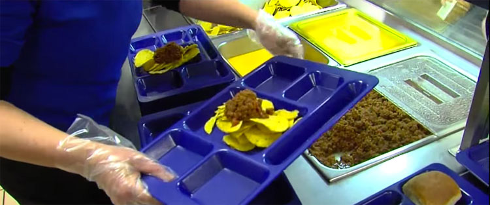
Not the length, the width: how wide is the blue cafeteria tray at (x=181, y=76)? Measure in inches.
approximately 9.2 in
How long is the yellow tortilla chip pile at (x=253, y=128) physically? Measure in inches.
approximately 7.7 in
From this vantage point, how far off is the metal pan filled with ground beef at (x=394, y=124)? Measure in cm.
approximately 168.0 cm
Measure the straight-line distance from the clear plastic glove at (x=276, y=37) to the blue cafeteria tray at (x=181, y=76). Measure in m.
approximately 0.272 m
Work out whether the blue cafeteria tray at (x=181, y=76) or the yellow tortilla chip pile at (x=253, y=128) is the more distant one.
the blue cafeteria tray
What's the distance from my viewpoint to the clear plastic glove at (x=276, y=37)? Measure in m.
approximately 1.795 m
